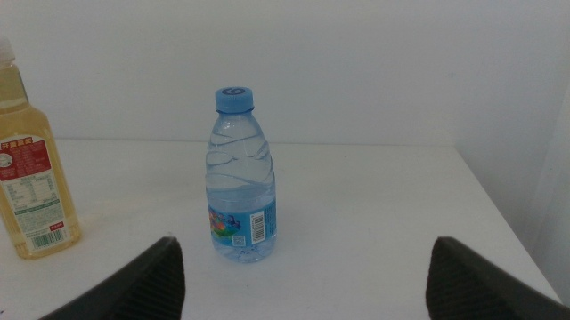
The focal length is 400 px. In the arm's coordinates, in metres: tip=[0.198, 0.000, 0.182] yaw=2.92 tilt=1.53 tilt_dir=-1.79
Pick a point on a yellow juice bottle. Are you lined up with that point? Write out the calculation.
Yellow juice bottle: pixel (36, 204)
Spot straight below the gripper: below the picture
Error right in the picture ≈ -0.240 m
Error up in the picture ≈ 0.232 m
Picture right, in the arm's axes = (cos(yaw), sin(yaw)) = (cos(2.92), sin(2.92)) = (-0.976, 0.220)
Picture up, in the arm's axes = (-sin(yaw), cos(yaw)) = (-0.220, -0.976)
Move = error right · picture right + error up · picture up = -0.240 · (-0.976, 0.220) + 0.232 · (-0.220, -0.976) = (0.183, -0.279) m
Goal = tip + move = (0.198, 0.000) + (0.183, -0.279) = (0.381, -0.279) m
Length of the move = √(0.183² + (-0.279)²) = 0.334 m
Lined up (within 0.02 m)? 0.334 ≥ 0.02, so no
